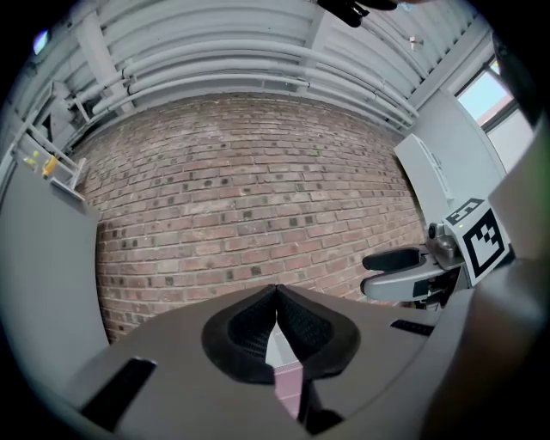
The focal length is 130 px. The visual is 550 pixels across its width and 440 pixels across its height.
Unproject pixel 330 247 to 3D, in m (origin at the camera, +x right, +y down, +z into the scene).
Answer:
(0.263, 0.131, 0.585)

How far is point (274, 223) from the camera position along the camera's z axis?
56.8 centimetres

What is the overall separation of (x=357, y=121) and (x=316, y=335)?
69.08 inches

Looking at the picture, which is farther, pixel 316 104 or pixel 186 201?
pixel 316 104

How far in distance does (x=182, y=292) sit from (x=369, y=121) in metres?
2.296

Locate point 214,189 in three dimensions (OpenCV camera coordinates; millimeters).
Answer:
(-281, -144, 560)

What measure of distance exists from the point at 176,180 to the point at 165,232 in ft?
0.861

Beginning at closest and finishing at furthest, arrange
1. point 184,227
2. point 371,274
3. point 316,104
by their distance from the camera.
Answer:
point 184,227, point 371,274, point 316,104

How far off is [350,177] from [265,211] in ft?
1.983

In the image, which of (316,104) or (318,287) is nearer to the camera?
(318,287)

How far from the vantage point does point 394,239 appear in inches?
27.32

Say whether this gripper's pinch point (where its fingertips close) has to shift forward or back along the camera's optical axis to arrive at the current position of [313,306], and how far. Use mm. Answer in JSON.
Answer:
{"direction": "back", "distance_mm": 39}

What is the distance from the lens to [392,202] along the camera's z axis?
78.5 centimetres

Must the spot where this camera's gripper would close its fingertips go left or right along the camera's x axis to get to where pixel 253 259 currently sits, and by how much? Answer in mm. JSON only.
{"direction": "left", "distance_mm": 94}

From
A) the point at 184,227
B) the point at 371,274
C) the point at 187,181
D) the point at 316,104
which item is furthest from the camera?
the point at 316,104

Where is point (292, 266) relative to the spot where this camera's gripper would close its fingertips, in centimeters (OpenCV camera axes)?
(6.6, 14.3, 41.9)

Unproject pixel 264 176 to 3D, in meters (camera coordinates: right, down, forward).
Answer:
(-0.054, -0.219, 0.625)

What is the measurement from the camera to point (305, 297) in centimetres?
8.3

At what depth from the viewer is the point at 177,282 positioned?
0.424 metres

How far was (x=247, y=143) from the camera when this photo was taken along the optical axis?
669mm

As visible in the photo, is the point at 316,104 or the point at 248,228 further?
the point at 316,104

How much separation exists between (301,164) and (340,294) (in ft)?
2.319

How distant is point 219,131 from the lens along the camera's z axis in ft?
2.184

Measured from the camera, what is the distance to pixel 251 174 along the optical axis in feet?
2.023

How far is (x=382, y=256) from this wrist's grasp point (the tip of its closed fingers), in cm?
18.9

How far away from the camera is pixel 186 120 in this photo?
0.657 m

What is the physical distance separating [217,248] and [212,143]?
58.6 centimetres
